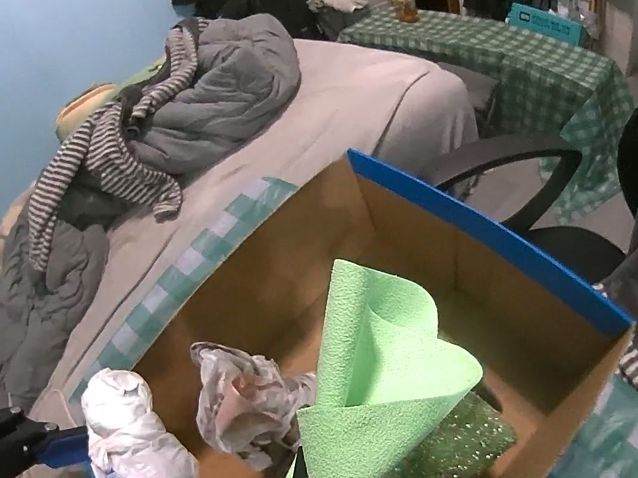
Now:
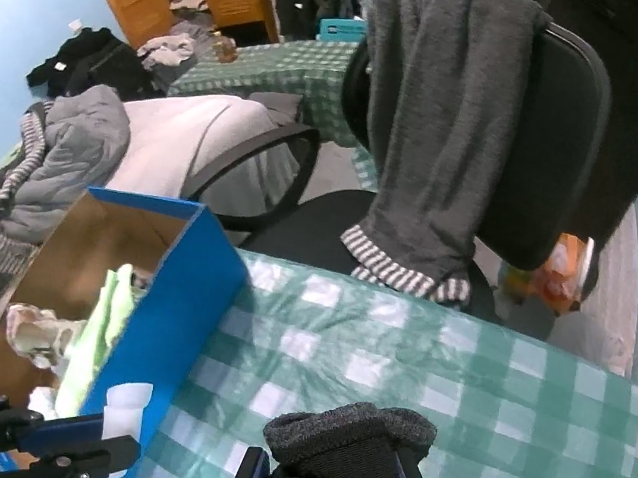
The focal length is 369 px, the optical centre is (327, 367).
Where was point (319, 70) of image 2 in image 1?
[520, 59]
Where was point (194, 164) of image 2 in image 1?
[388, 130]
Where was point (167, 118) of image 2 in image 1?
[349, 68]
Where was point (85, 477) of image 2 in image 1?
moved
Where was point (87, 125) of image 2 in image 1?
[255, 53]
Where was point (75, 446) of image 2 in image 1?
moved
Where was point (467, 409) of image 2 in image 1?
out of view
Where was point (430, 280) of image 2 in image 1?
out of view
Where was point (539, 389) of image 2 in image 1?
out of view
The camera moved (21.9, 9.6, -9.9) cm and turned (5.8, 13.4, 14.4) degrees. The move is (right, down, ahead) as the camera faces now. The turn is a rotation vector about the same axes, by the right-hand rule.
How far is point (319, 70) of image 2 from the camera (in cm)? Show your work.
Same point in image 1: (520, 59)
Lens distortion: too large to triangulate
Depth by eye ~ 112.2 cm
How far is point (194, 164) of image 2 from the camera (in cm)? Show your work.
Same point in image 1: (388, 130)
Lens distortion: too large to triangulate
Depth by eye ~ 91.5 cm
